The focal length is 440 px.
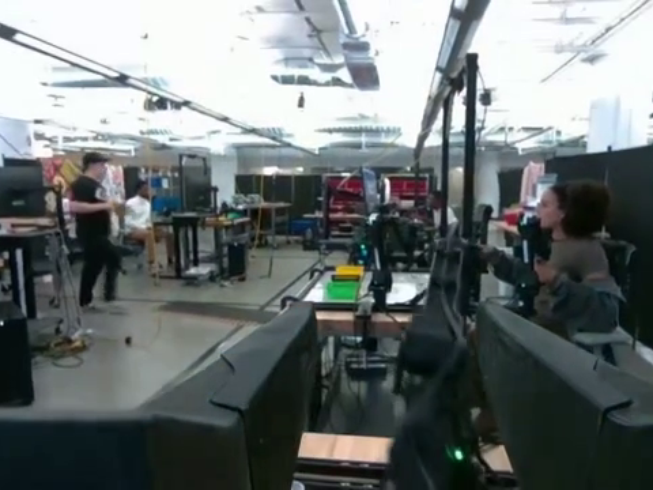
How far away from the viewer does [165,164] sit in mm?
6023

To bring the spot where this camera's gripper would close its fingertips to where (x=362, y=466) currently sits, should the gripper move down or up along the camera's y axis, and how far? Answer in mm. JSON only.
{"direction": "down", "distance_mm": 372}

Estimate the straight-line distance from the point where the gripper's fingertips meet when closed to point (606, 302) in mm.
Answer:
2029

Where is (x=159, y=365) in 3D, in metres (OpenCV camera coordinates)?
(-1.282, 0.933, 3.498)

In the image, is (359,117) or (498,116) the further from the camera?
(359,117)

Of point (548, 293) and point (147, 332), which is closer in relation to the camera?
point (548, 293)

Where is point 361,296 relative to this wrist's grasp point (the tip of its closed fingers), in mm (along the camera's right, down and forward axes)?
(143, 213, 1904)

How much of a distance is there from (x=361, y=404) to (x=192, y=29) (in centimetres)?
429.3

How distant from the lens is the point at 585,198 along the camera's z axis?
1861 mm

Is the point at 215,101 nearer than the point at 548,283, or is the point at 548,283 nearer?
the point at 548,283

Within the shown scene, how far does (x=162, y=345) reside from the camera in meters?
3.924

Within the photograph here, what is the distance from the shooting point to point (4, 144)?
522.1 centimetres

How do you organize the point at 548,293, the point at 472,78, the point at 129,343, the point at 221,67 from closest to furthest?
1. the point at 472,78
2. the point at 548,293
3. the point at 129,343
4. the point at 221,67

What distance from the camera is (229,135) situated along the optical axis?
19.950 ft

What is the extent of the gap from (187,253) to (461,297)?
19.857 feet

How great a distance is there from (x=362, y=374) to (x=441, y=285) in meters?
2.247

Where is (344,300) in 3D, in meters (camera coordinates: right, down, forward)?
(0.085, 0.245, 1.964)

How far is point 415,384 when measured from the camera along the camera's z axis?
46.3cm

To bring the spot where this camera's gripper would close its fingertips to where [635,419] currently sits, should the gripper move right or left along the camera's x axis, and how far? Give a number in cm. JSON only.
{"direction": "right", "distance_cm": 2.1}

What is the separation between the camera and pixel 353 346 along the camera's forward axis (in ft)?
9.416

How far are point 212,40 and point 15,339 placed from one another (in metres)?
3.674

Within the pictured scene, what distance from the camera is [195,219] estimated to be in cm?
599.6

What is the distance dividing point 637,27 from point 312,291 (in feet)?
14.534

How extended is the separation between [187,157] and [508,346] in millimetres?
6277

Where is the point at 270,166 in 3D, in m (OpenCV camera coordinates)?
(-0.770, -1.083, 6.202)

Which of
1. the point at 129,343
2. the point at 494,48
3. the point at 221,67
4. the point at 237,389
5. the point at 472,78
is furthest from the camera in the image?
the point at 221,67

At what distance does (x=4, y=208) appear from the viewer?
3.898 metres
